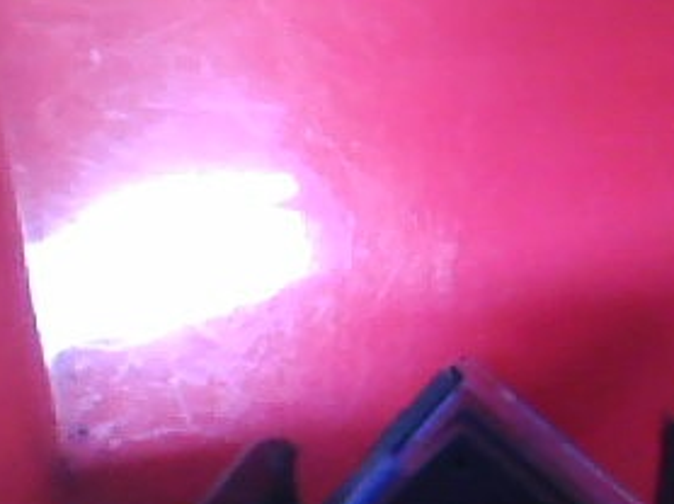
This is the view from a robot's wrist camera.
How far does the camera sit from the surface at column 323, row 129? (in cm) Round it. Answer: Approx. 18 cm.
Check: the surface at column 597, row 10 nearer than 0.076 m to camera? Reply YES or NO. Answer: NO.
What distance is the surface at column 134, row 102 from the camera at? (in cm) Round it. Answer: Approx. 18 cm.
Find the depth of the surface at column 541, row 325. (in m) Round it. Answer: Approx. 0.18 m.
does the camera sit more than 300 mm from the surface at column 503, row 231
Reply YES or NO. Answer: NO.
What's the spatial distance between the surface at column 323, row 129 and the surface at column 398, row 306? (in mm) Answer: Approx. 28 mm.
